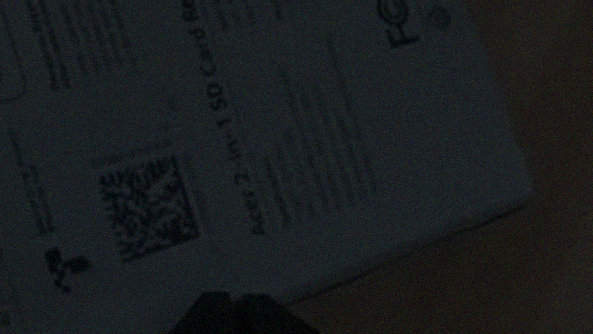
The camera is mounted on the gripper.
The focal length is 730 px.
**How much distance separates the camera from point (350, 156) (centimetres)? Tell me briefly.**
Somewhere near 13 centimetres.

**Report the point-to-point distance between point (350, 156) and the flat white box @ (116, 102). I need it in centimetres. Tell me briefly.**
Estimated: 4 centimetres.

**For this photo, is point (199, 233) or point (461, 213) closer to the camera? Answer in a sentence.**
The nearer one is point (199, 233).

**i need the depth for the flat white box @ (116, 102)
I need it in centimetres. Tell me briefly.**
Estimated at 11 centimetres.

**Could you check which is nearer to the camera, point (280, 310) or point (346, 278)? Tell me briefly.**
Going with point (280, 310).

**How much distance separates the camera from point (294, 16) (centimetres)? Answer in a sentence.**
It's about 13 centimetres away.

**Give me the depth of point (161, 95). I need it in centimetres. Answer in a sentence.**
The depth is 11 centimetres.

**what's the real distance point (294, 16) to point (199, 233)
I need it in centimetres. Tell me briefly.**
4 centimetres or so.

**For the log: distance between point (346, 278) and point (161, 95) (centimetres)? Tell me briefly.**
5 centimetres

